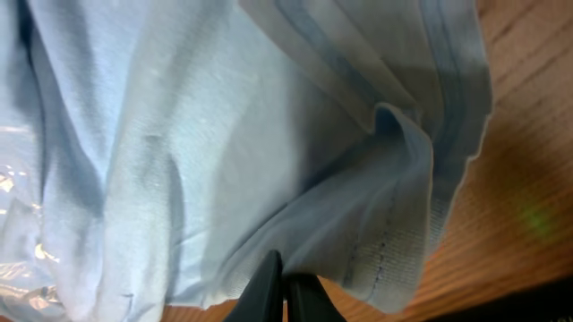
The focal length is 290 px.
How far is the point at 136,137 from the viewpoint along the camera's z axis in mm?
142

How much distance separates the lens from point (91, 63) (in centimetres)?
13.0

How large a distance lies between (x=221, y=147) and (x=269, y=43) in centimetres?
6.0

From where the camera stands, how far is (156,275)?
21.7cm

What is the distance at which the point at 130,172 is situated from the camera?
0.154m

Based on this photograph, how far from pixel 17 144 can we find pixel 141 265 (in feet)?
0.373

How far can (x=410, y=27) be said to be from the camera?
101mm

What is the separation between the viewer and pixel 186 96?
0.435 ft

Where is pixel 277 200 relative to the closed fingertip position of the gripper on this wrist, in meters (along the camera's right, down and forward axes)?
(-0.003, -0.012, 0.070)

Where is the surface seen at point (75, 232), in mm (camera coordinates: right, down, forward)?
(-132, 46, 182)

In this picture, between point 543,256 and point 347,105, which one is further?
point 543,256

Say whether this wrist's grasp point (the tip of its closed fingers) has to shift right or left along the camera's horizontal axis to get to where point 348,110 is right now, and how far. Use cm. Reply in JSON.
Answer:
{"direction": "right", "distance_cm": 2.8}

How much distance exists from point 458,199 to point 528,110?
50 mm

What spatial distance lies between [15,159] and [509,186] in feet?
0.769

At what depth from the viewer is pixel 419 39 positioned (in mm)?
103

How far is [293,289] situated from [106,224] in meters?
0.161

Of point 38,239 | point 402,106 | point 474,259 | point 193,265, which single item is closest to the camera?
point 402,106

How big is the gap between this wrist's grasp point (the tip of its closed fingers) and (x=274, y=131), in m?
0.066

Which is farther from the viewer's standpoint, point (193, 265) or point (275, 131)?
point (193, 265)

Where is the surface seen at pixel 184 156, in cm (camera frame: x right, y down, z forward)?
(-5.3, -0.2, 15.5)

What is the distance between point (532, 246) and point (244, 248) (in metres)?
0.161

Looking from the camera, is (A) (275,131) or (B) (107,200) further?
(B) (107,200)

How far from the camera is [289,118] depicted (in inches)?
5.23

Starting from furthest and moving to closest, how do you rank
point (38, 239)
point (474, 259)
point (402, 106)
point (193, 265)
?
point (38, 239) > point (193, 265) > point (474, 259) > point (402, 106)

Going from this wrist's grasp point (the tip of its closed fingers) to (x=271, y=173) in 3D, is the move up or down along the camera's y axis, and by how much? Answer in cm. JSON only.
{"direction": "up", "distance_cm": 2.7}

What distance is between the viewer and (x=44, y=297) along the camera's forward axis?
0.323 meters

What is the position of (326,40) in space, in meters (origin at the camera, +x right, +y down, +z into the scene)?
(0.016, -0.045, 0.109)
